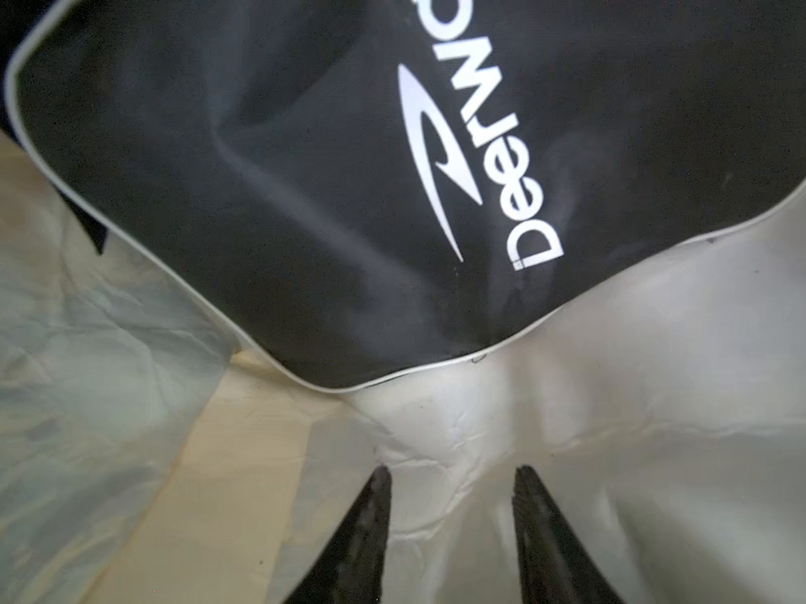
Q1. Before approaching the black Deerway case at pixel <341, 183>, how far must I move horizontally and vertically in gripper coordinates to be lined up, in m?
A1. The gripper should go 0.048 meters left and 0.065 meters up.

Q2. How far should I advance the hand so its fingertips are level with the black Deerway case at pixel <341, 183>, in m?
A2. About 0.085 meters, forward only.

